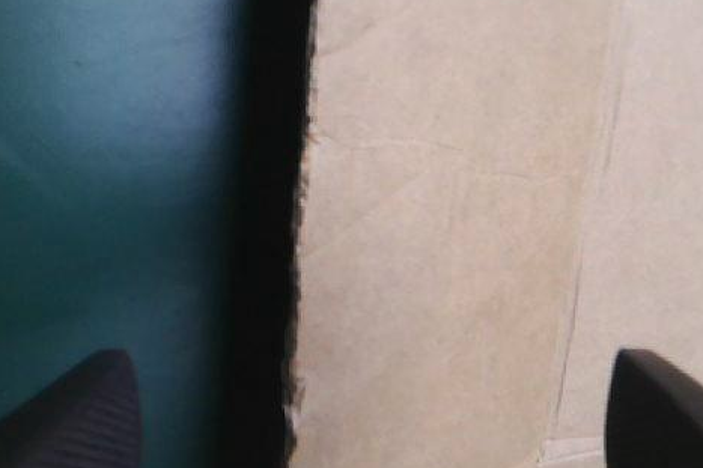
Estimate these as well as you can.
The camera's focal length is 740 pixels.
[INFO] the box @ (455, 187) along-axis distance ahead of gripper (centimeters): 7.6
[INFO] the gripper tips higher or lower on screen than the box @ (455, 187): lower
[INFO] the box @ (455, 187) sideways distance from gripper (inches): right by 0.8
